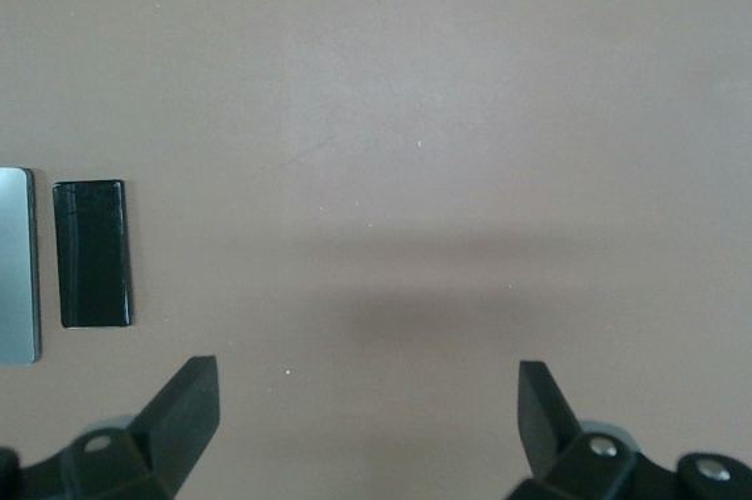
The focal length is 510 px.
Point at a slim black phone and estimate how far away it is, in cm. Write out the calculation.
Pixel: (90, 209)
Opposite edges: (88, 181), (97, 327)
Apparent size = √((97 − 88)² + (327 − 181)²) = 146 px
Physical size ≈ 15.7 cm
Distance from the camera = focal length × physical size ÷ apparent size = 510 × 15.7 ÷ 146 = 54.8 cm
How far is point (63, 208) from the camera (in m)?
0.536
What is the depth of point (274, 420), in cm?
55.5
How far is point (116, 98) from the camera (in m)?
0.534
